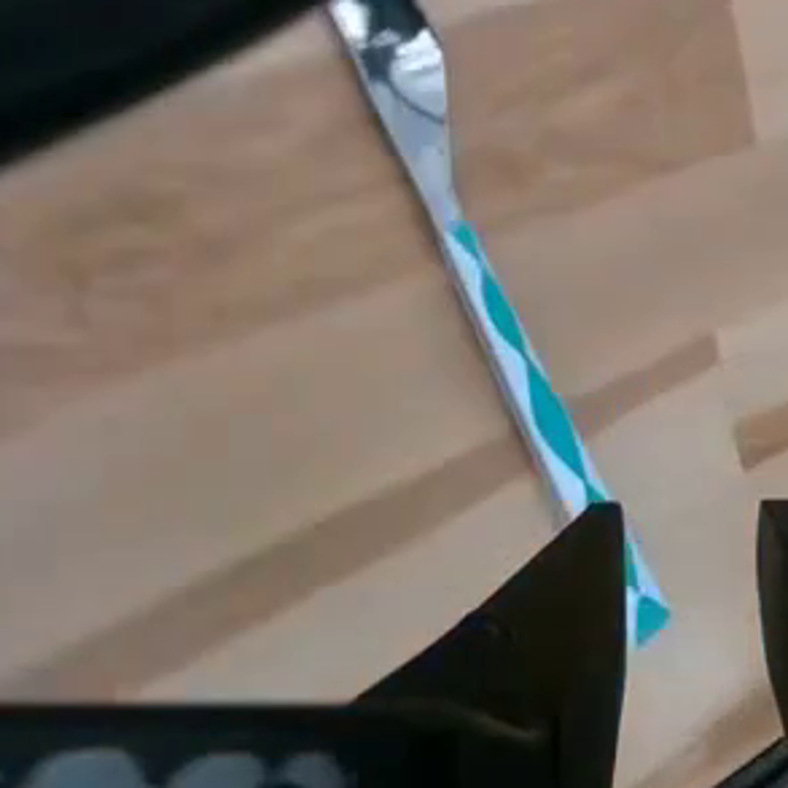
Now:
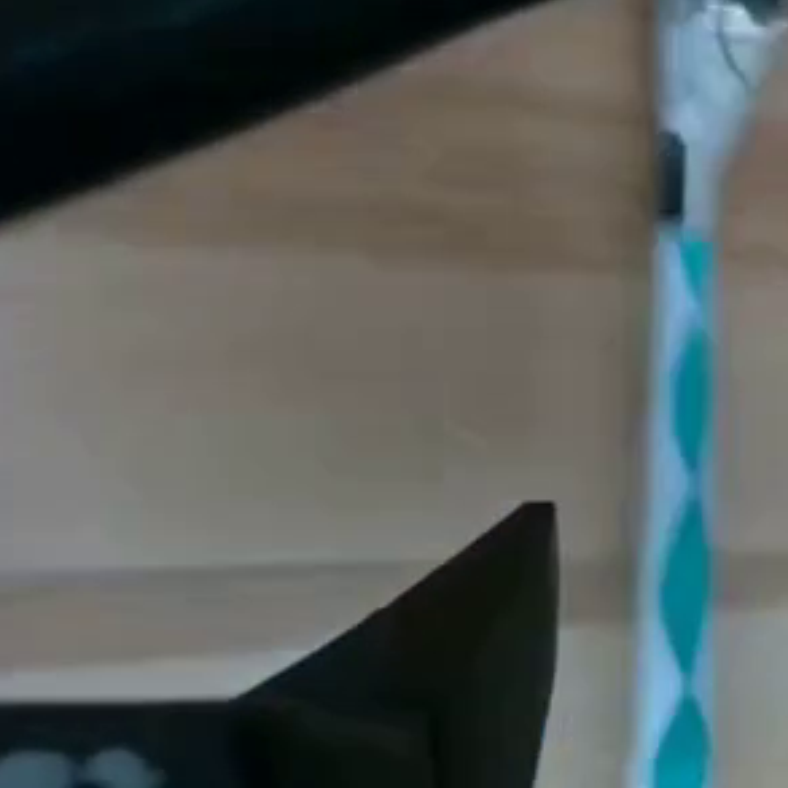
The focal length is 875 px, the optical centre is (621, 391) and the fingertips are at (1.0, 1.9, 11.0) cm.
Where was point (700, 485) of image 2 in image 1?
[531, 358]
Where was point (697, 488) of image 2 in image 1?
[530, 360]
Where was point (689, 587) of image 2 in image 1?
[556, 422]
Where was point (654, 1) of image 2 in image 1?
[374, 112]
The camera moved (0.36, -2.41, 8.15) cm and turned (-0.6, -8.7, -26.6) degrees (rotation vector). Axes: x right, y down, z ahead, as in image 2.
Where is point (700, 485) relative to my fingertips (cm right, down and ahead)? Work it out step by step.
Same point in image 1: (531, 358)
Lens distortion: small
Corrected for the turn = (531, 358) rotated by (0.6, 8.7, 26.6) degrees = (686, 343)
Shift in y = 343 - 485 = -142 px
Pixels from centre = 343 - 391 = -48 px
Depth = (focal length × move down - pixels from centre × move ahead) / shift = (875 × (-2.41) - (-48) × 8.15) / (-142) = (-2108.75 - (-391.2)) / (-142) = -1717.55 / (-142) = 12.1 cm
Right of the camera = (x - centre x) × depth / focal length = (700 - 621) × 12.1 / 875 = 1.1 cm
Down from the camera = (y - centre y) × depth / focal length = (485 - 391) × 12.1 / 875 = 1.3 cm
Offset = (right, down, depth) - fingertips = (1.1, 1.3, 12.1) - (1.0, 1.9, 11.0) = (0.1, -0.6, 1.1) cm
Is that point where the fingertips would close? maybe
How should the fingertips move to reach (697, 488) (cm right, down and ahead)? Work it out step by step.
Same point in image 1: (530, 360)
Lens distortion: small
Corrected for the turn = (530, 360) rotated by (0.6, 8.7, 26.6) degrees = (684, 344)
Shift in y = 344 - 488 = -144 px
Pixels from centre = 344 - 391 = -47 px
Depth = (focal length × move down - pixels from centre × move ahead) / shift = (875 × (-2.41) - (-47) × 8.15) / (-144) = (-2108.75 - (-383.05)) / (-144) = -1725.7 / (-144) = 12.0 cm
Right of the camera = (x - centre x) × depth / focal length = (697 - 621) × 12.0 / 875 = 1.0 cm
Down from the camera = (y - centre y) × depth / focal length = (488 - 391) × 12.0 / 875 = 1.3 cm
Offset = (right, down, depth) - fingertips = (1.0, 1.3, 12.0) - (1.0, 1.9, 11.0) = (0.0, -0.6, 1.0) cm
Is that point where the fingertips would close? maybe
